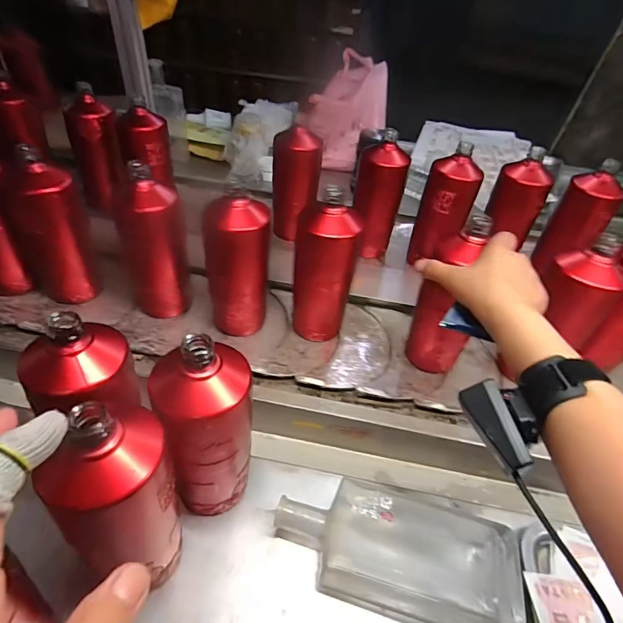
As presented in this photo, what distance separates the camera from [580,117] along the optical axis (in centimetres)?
108.7

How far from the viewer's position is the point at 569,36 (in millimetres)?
1280

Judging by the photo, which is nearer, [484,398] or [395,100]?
[484,398]

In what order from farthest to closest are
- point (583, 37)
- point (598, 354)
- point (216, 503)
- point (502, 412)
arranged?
point (583, 37) → point (598, 354) → point (216, 503) → point (502, 412)

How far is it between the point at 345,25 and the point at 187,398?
1.884 meters

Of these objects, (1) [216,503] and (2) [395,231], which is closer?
(1) [216,503]

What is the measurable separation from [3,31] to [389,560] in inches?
61.72

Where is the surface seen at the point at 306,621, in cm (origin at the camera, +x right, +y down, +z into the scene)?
(-0.4, 27.6, 36.8)

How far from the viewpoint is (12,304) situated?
594 mm

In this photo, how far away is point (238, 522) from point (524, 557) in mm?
287

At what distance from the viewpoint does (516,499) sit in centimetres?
50.4

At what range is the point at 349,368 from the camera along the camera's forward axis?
0.560 meters

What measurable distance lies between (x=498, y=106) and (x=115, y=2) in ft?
4.280

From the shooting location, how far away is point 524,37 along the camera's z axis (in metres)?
1.387

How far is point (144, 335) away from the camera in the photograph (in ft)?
1.898

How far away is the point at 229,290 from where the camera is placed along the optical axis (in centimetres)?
53.0

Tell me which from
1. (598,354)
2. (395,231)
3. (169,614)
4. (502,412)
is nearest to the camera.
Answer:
(502,412)

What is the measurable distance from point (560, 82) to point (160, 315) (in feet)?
4.807

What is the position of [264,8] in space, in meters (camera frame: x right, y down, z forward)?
(-0.192, -1.241, 1.693)

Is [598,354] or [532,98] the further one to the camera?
[532,98]

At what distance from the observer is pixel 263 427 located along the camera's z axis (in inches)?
19.28

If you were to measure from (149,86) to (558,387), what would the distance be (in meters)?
0.965

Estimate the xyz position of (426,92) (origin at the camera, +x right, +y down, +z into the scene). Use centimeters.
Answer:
(47.5, -90.2, 170.5)
